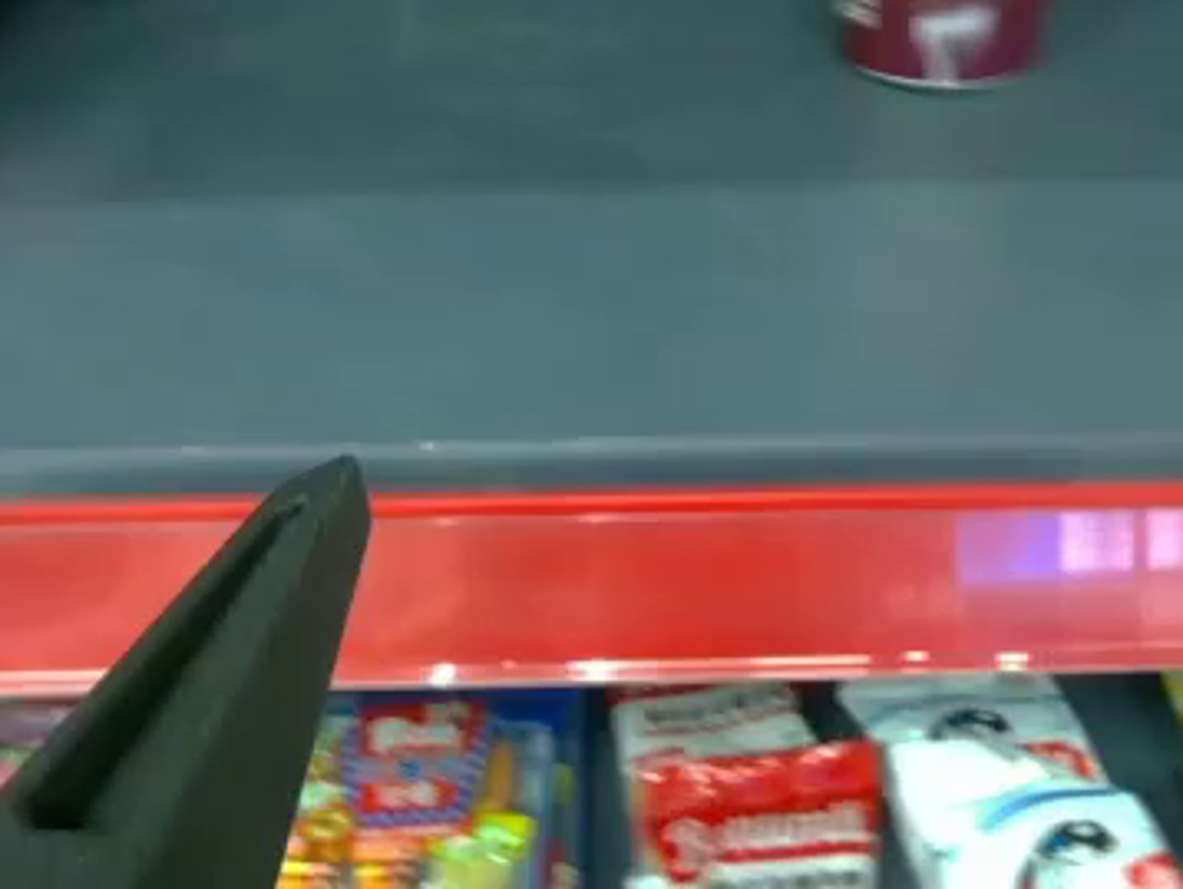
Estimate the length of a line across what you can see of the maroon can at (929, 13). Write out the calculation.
Real size ≈ 6.2 cm
Edge pixels: (834, 13), (1045, 13)
Size in the image = 1045 - 834 = 211 px
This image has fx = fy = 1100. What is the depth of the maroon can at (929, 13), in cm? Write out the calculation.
Distance from the camera = focal length · real size / size in the image = 1100 · 6.2 / 211 = 32.3 cm
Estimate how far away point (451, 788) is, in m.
0.544
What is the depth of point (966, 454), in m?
0.207
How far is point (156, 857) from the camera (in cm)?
7.7
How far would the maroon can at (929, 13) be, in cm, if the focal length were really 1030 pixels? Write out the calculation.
Distance from the camera = focal length · real size / size in the image = 1030 · 6.2 / 211 = 30.3 cm
